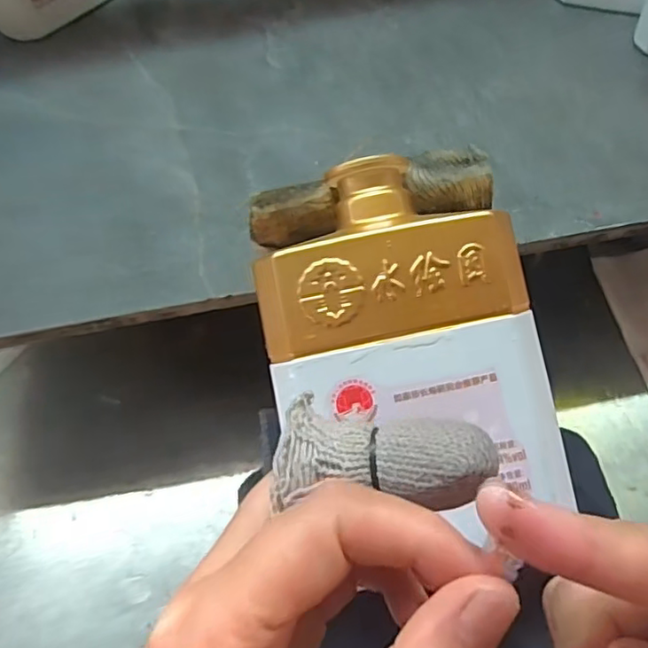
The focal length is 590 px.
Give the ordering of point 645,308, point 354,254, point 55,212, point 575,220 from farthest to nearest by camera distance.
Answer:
point 645,308 → point 55,212 → point 575,220 → point 354,254

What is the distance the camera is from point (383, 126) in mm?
398

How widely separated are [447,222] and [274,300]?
7.8 cm

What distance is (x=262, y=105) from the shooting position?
424 millimetres

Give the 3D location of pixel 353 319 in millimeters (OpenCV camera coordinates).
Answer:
(12, -3, 240)

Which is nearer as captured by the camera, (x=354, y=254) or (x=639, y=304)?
(x=354, y=254)

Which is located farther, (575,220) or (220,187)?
(220,187)

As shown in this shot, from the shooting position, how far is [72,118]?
431mm

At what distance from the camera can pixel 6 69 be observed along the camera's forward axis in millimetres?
477

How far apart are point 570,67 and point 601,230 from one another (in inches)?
6.13

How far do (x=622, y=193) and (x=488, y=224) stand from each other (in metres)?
0.161

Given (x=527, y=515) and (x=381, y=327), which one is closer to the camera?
(x=527, y=515)

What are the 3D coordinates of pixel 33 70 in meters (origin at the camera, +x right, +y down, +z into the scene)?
(-0.231, -0.204, 0.473)

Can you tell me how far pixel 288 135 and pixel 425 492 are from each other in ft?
1.017

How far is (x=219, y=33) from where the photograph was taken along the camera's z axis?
1.566 ft

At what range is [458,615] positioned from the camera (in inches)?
5.31

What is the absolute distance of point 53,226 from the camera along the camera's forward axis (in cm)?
37.5

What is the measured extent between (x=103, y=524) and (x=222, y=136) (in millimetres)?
273

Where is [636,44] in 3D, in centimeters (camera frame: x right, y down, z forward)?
(24.2, -21.6, 41.4)

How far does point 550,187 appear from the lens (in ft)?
1.151

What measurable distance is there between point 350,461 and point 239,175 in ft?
0.895

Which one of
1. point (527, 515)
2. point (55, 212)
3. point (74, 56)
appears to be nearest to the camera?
point (527, 515)

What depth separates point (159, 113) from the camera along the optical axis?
1.394 feet
